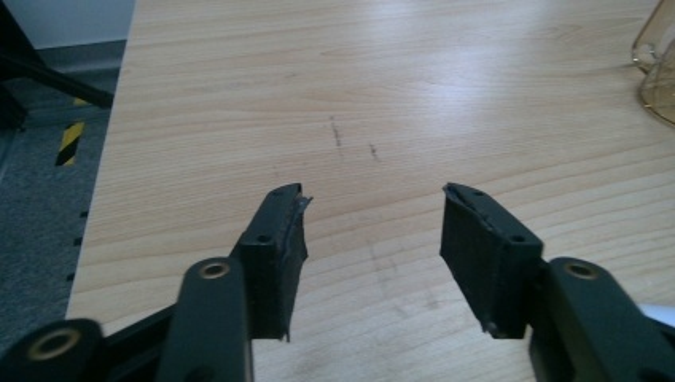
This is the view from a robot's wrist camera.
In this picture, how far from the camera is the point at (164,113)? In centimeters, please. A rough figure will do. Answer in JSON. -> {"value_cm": 25}
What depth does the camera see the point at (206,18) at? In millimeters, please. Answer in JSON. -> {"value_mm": 326}
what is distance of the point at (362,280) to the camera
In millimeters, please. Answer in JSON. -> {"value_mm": 172}
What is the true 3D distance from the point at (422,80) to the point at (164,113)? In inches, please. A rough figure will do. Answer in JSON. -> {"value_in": 8}
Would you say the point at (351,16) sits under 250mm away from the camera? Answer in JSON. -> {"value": false}
